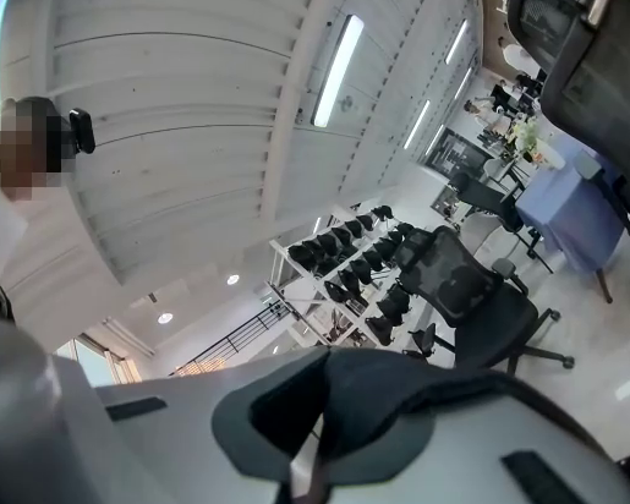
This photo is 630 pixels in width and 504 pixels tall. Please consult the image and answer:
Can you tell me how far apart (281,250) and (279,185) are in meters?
1.09

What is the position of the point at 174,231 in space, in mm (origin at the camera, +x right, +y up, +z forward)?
(-1550, 226, 1790)

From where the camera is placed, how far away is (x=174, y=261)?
2.01 m

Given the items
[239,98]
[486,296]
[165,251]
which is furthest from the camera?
[165,251]

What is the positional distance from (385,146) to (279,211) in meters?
3.17

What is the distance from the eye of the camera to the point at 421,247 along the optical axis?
3.958 ft

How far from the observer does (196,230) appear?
2.01 meters

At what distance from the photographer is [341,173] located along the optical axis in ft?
11.59

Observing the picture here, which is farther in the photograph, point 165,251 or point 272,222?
point 272,222

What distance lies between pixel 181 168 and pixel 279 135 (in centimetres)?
106.1

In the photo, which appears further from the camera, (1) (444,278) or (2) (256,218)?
(2) (256,218)

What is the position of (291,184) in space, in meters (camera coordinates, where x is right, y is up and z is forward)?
(-0.361, 1.033, 2.731)

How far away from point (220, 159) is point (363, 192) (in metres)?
3.82

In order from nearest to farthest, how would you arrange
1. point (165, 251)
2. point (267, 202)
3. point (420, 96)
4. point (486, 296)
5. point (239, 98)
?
1. point (486, 296)
2. point (239, 98)
3. point (165, 251)
4. point (267, 202)
5. point (420, 96)

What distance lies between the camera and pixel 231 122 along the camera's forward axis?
150.2cm

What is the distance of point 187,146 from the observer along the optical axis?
53.35 inches

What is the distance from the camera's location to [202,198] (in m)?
1.83

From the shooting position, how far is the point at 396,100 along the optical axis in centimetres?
293.8

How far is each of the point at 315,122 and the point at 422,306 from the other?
2181 mm

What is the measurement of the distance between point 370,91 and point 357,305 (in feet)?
10.54

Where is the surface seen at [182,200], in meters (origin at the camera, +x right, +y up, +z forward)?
(-1.347, 0.529, 1.655)

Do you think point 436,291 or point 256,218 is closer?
point 436,291

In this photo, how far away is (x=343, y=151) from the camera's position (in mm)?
3057
